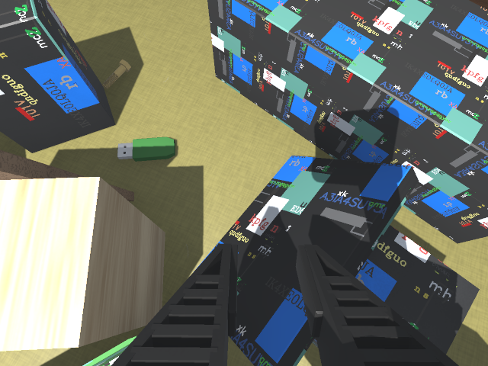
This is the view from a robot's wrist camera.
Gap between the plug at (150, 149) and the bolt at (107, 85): 0.056 m
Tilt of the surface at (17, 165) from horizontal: 90 deg
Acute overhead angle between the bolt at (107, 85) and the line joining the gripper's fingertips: 57 deg
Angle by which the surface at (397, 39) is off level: 0 deg
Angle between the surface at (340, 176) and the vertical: 41 deg
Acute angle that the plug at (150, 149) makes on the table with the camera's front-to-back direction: 82 deg
